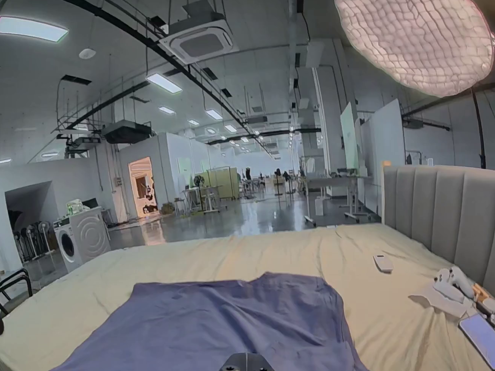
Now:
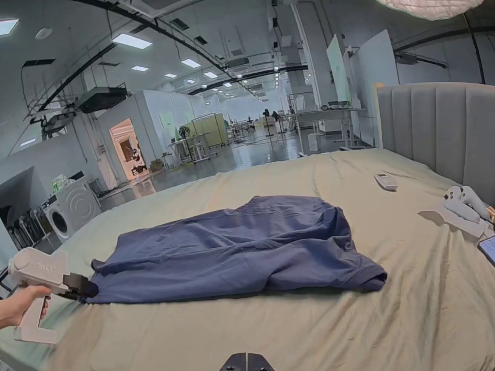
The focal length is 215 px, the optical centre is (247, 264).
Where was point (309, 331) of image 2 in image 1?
out of view
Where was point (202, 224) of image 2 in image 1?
[216, 290]
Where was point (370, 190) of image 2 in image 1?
[368, 272]
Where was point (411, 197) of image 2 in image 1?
[404, 279]
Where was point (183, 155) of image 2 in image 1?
[194, 203]
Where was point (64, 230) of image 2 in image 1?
[71, 254]
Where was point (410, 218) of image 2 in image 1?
[401, 300]
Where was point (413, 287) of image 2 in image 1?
[393, 365]
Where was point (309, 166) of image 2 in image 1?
[315, 242]
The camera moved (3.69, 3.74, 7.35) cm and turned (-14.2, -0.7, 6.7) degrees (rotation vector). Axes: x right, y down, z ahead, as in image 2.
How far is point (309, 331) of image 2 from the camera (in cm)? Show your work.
In image 1: out of view, so can't triangulate
Depth by eye ≈ 25.5 cm
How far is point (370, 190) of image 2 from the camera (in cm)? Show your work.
In image 1: (368, 272)
Lens distortion: too large to triangulate
Depth by eye ≈ 52.7 cm
